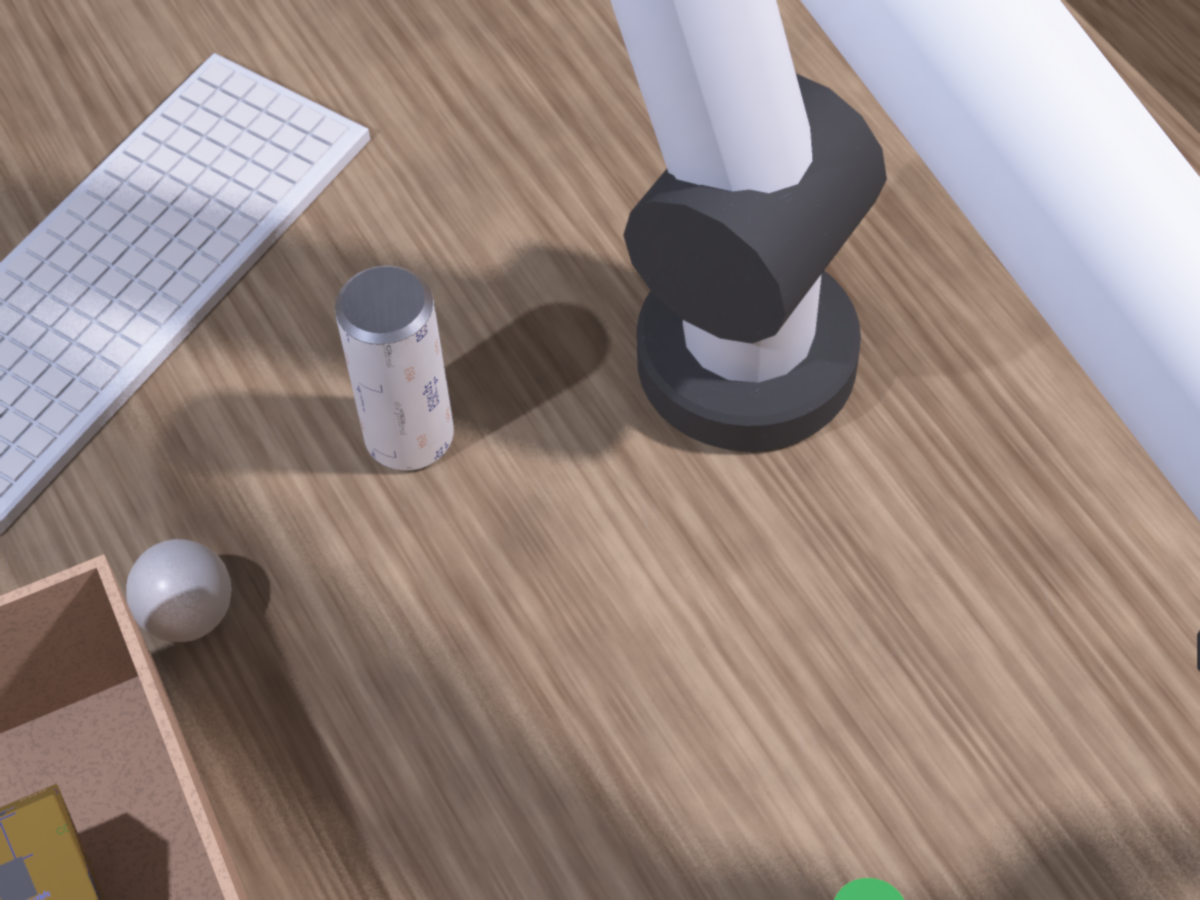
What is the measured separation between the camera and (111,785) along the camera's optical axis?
1.066 meters

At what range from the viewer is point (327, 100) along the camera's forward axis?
1336 mm

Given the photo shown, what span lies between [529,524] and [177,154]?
0.358m

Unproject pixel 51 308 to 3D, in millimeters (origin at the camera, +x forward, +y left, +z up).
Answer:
(1225, 336, 87)

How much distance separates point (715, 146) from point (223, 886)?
1.417ft

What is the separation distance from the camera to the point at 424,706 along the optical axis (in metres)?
1.090

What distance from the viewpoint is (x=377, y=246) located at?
4.156 ft

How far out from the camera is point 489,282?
124.9 cm

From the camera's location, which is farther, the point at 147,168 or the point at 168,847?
the point at 147,168

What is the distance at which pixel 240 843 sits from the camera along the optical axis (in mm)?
1050

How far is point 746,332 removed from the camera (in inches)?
42.54

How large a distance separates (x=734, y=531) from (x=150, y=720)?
1.122 feet

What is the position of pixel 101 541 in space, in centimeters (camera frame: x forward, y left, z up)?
(115.3, 28.8, -5.3)

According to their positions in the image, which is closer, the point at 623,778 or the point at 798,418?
the point at 623,778

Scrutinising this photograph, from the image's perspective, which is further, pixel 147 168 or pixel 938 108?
pixel 147 168

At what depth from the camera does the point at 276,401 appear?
1203 mm

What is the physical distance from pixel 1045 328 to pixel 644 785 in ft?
1.269
